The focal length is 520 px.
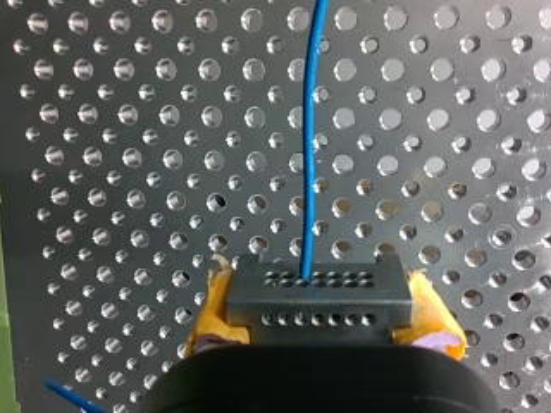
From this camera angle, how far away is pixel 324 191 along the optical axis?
236 mm

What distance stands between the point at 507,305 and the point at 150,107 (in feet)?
0.611

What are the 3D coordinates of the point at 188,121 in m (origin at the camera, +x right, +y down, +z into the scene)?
(-0.039, -0.039, 0.241)

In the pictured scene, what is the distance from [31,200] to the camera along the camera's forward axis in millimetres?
269

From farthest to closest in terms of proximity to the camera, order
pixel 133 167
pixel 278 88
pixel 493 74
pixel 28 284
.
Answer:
pixel 28 284 > pixel 133 167 > pixel 278 88 > pixel 493 74

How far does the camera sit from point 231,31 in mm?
227

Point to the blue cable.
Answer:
(312,136)

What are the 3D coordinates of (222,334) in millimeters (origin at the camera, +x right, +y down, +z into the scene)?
(-11, 28, 112)

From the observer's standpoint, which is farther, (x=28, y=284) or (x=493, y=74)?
(x=28, y=284)

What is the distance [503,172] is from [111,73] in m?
0.180

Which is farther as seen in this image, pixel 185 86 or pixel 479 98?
pixel 185 86

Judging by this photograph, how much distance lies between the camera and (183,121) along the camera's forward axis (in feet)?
0.793

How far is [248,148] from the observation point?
23.8cm

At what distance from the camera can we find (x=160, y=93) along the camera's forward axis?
24.1cm

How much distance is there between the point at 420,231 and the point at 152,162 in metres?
0.129

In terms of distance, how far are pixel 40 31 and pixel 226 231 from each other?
123mm

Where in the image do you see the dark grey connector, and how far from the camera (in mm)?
[317, 298], 112 mm

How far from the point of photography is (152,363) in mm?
278

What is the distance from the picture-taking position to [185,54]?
23.4 cm
